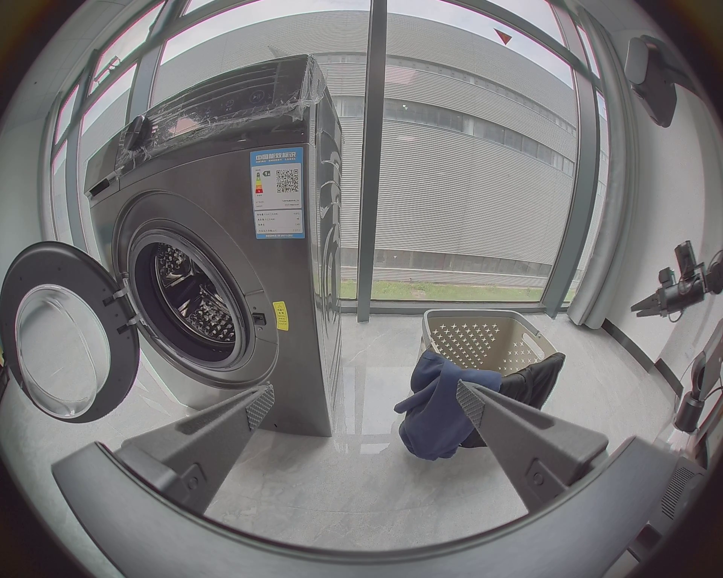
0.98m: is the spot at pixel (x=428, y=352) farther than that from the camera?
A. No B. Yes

A

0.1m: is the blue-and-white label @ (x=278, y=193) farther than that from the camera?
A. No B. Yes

B

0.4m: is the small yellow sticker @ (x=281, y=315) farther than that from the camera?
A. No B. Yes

A

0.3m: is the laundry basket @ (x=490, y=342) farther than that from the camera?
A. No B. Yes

B

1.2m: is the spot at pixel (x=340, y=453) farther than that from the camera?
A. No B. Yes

A

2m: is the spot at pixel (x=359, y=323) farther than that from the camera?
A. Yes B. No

B

